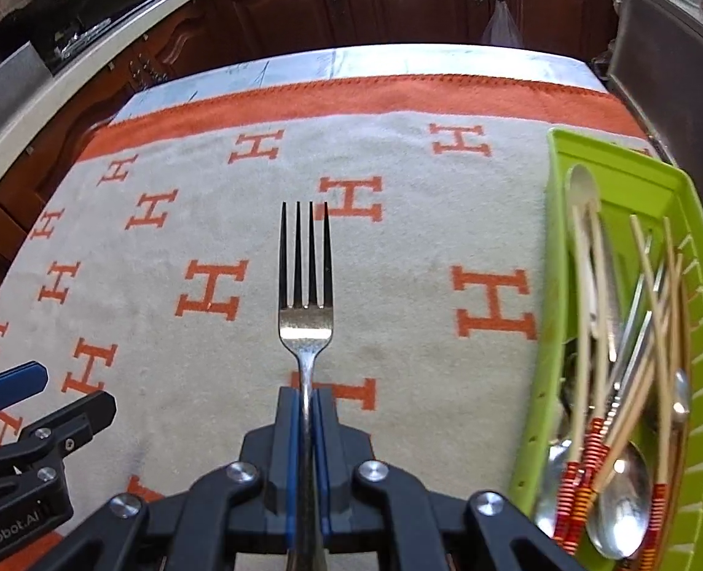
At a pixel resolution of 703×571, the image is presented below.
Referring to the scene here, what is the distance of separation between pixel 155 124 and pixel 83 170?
0.358 ft

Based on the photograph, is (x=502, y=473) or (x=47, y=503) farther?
(x=502, y=473)

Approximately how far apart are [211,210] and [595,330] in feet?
0.89

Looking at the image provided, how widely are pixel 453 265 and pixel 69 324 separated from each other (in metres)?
0.29

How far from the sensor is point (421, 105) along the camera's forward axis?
1.019 feet

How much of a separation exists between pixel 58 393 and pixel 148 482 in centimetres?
11.1

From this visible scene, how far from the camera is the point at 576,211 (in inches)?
7.83

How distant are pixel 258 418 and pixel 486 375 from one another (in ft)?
0.40

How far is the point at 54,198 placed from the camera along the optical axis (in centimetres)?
34.8

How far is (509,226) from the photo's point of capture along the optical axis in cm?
22.8

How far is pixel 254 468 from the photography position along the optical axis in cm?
7.6

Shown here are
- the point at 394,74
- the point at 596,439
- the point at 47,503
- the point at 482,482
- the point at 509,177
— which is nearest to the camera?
the point at 47,503

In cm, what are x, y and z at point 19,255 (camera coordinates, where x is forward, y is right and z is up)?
(30.3, -37.4, 4.0)

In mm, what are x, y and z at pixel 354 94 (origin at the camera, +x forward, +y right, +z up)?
(337, 8, 188)

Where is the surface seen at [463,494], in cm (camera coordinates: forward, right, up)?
(15.0, 5.5, -9.5)

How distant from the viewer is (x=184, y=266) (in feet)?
0.81

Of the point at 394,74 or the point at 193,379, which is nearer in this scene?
the point at 193,379

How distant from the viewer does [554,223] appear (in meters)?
0.18

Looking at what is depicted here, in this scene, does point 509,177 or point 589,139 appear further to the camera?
point 509,177

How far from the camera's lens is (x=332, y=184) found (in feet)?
0.88

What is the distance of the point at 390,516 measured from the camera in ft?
0.22

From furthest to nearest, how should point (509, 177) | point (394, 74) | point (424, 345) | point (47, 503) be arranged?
point (394, 74) → point (509, 177) → point (424, 345) → point (47, 503)

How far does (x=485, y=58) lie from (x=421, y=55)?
0.08 meters
